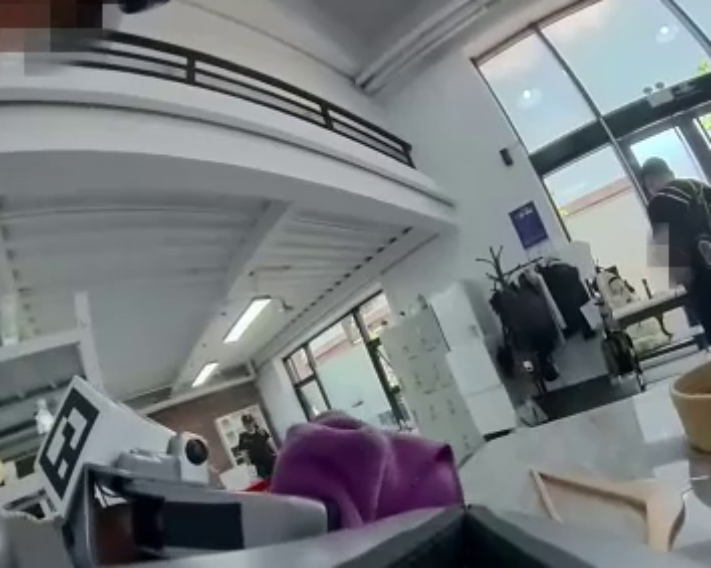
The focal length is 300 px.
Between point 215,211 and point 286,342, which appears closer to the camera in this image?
point 215,211

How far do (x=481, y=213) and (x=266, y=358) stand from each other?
15.556 feet

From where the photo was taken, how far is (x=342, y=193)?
8.077 ft

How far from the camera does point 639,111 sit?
2.260m

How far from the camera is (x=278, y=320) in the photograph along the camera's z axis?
517.5 centimetres

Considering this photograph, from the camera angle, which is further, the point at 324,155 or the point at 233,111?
the point at 324,155

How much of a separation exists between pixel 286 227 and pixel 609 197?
3373mm

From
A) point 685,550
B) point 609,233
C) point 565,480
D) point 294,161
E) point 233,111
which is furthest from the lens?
point 609,233

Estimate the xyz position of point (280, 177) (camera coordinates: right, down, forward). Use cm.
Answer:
(-49.9, -68.4, 207.7)

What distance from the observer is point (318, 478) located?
0.135m

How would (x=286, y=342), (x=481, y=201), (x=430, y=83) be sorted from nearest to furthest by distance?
1. (x=481, y=201)
2. (x=430, y=83)
3. (x=286, y=342)

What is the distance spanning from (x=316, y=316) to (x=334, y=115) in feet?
9.694

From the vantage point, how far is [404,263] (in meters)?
4.084

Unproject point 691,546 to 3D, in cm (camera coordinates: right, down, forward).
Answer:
(28.3, 22.8, 8.9)

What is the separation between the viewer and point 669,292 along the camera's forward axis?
4.936 ft

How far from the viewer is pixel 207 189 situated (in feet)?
6.311

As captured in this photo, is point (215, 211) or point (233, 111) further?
point (215, 211)

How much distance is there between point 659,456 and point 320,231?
3.369 metres

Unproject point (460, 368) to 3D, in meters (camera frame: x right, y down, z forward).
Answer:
(1.075, 0.871, 2.961)

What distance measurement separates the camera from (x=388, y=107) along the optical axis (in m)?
4.339

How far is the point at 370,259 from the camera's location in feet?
14.444

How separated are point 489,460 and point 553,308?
7.648 ft

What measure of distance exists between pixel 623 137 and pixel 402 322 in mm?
3326
